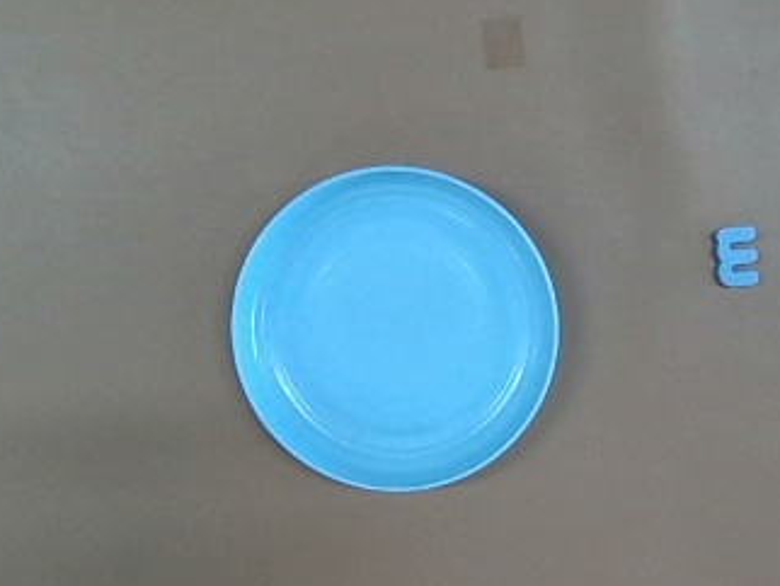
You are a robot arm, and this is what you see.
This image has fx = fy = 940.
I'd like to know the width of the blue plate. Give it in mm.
199 millimeters
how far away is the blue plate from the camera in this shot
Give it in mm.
587 millimeters
